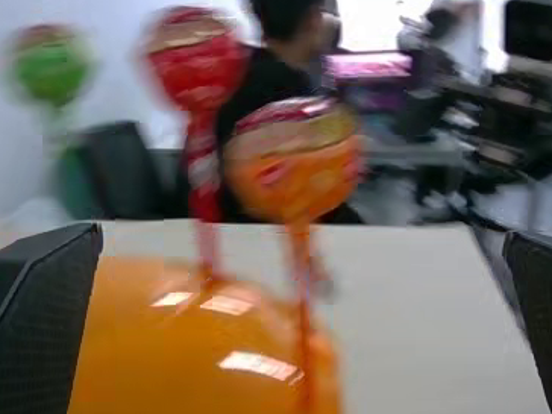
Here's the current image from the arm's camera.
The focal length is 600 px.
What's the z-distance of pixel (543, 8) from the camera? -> 35.3cm.
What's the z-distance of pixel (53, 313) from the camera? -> 7.9cm.
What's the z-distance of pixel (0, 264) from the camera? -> 7.3cm.
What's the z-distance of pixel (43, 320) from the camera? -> 7.5cm.
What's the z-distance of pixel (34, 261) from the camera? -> 7.4cm.
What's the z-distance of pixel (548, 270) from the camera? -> 8.8cm.
